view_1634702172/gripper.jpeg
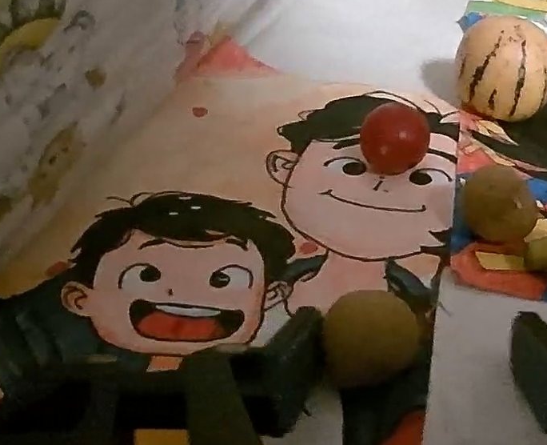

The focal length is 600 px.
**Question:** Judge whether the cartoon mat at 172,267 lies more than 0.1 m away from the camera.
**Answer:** Yes.

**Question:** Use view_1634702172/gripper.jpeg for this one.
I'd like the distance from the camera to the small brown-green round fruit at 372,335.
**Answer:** Around 0.149 m.

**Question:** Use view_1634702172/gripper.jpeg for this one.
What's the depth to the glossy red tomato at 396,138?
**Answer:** Around 0.231 m.

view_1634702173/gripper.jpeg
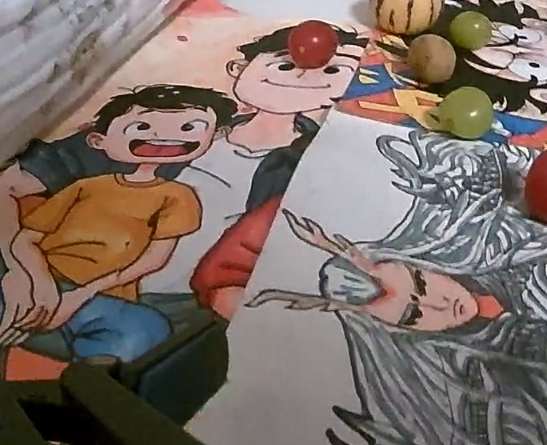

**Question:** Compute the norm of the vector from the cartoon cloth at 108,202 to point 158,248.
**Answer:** Around 0.039 m.

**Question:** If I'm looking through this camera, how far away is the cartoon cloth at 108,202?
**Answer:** Around 0.255 m.

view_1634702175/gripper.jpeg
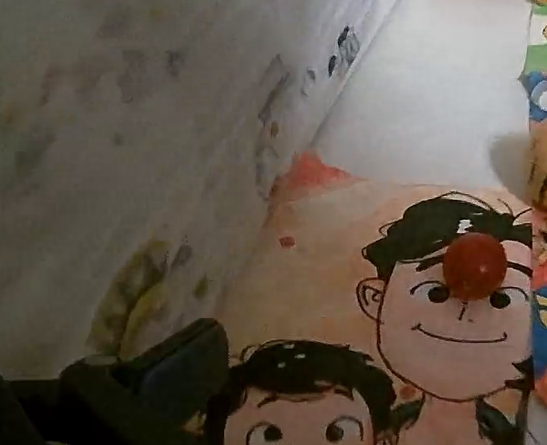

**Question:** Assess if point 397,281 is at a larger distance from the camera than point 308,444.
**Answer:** Yes.

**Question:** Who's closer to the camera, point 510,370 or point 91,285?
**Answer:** Point 91,285.

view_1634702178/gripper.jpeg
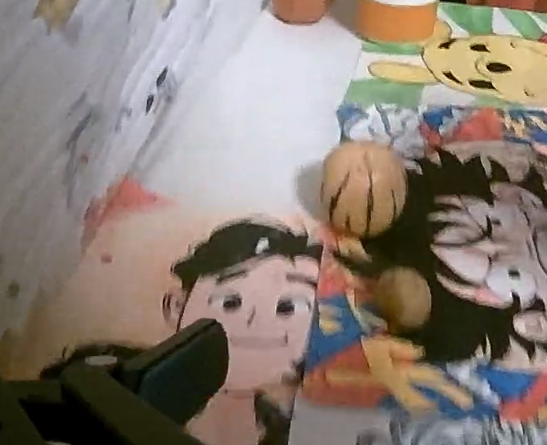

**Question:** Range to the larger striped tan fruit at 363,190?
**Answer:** Around 0.320 m.

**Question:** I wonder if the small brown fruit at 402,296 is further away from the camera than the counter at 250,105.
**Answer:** No.

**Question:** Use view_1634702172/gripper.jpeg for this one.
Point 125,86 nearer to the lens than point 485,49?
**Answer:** Yes.

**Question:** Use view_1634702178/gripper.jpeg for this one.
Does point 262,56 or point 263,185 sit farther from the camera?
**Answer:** Point 262,56.

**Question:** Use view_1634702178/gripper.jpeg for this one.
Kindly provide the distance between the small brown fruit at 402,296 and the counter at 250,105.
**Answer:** Around 0.242 m.

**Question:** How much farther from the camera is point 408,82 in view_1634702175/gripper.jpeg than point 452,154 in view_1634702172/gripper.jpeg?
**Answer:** 0.141 m.

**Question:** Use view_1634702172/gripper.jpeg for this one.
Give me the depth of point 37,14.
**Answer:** Around 0.142 m.

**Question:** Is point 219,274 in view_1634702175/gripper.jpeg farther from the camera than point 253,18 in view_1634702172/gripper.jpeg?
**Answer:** No.

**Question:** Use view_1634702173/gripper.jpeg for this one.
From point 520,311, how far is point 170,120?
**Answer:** Around 0.202 m.

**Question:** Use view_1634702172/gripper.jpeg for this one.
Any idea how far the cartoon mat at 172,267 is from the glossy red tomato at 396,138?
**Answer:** Around 0.101 m.

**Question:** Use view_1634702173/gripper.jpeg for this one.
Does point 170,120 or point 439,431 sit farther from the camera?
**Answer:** Point 170,120.

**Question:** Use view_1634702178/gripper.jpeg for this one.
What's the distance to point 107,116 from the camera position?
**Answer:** Around 0.296 m.

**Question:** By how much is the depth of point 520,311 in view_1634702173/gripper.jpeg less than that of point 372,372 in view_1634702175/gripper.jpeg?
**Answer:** 0.047 m.

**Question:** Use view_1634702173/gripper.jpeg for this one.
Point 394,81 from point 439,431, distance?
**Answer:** Around 0.223 m.

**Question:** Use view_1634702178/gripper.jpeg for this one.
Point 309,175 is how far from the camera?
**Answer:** Around 0.395 m.

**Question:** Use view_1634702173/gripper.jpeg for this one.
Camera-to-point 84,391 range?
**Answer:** Around 0.090 m.

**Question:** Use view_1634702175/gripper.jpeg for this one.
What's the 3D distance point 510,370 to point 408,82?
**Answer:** Around 0.235 m.

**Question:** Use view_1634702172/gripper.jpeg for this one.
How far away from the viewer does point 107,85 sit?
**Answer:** Around 0.187 m.

